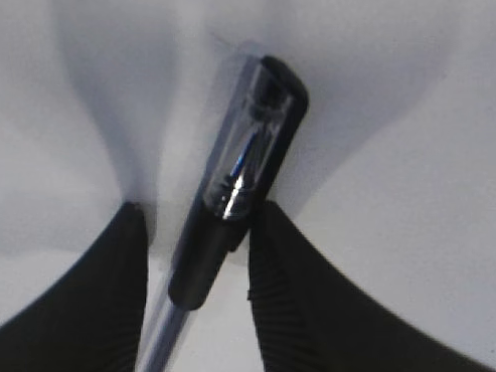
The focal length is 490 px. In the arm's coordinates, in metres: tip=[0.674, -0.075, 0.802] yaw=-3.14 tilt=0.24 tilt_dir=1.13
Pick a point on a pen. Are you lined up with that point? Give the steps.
Pen: pixel (232, 193)
Spot straight below the gripper: (195, 217)
Error right in the picture: about 0.009 m
Error up in the picture: about 0.014 m
Picture right, in the arm's axes = (cos(yaw), sin(yaw)) = (cos(-3.14), sin(-3.14)) = (-1.000, -0.002)
Picture up, in the arm's axes = (-sin(yaw), cos(yaw)) = (0.002, -1.000)
Move = error right * picture right + error up * picture up = 0.009 * (-1.000, -0.002) + 0.014 * (0.002, -1.000) = (-0.009, -0.014) m
New position = tip + move = (0.674, -0.075) + (-0.009, -0.014) = (0.665, -0.089) m
Length of the move = sqrt((-0.009)^2 + (-0.014)^2) = 0.017 m
Lined up (within 0.02 m)? 0.017 < 0.02, so yes
